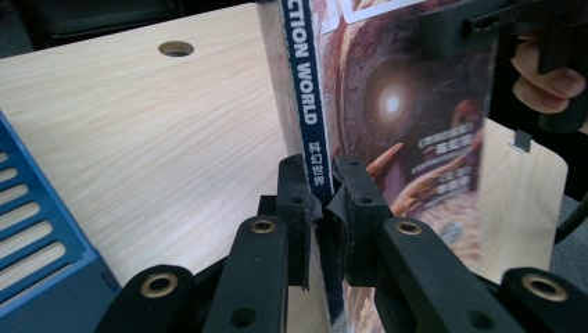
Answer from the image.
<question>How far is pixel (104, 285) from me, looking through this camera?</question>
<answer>approx. 14.9 cm</answer>
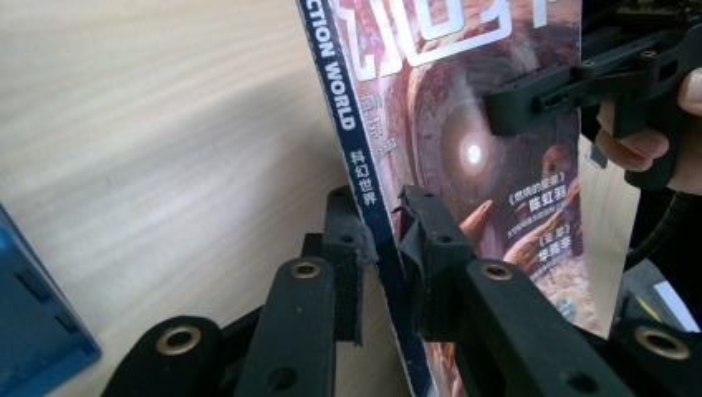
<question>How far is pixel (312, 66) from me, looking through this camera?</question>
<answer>approx. 31.9 cm</answer>
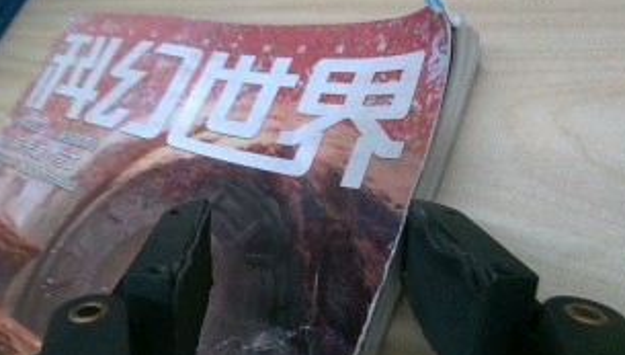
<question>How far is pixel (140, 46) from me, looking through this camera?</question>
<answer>approx. 18.3 cm</answer>
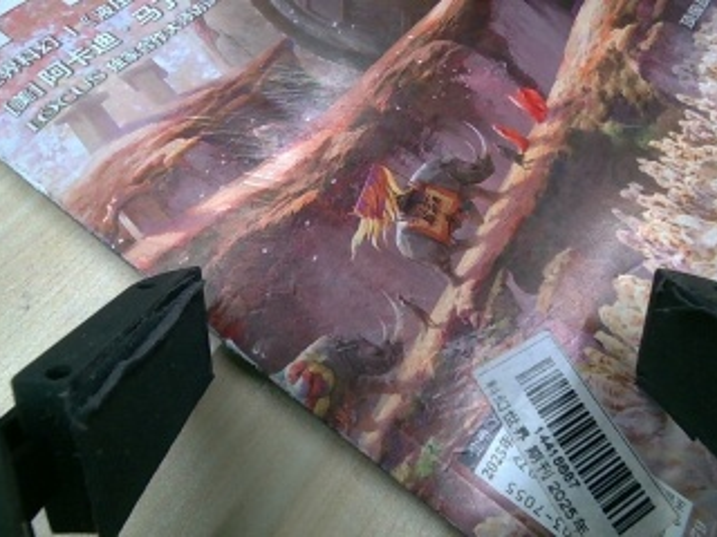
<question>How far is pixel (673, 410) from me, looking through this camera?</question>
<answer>approx. 8.6 cm</answer>
